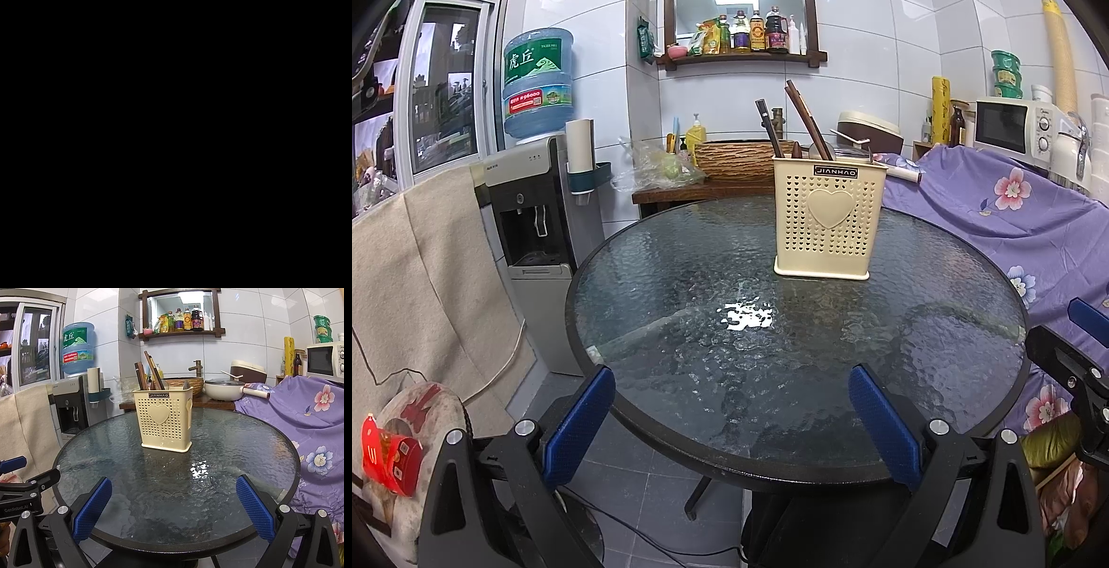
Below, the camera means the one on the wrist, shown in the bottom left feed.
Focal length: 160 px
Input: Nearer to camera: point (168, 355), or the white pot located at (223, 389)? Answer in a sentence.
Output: The white pot located at (223, 389) is closest.
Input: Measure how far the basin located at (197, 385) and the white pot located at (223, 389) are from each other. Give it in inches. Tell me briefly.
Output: Around 7.6 inches, point to point.
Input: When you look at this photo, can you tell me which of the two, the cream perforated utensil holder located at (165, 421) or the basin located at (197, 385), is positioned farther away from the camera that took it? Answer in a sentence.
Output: The more distant is the basin.
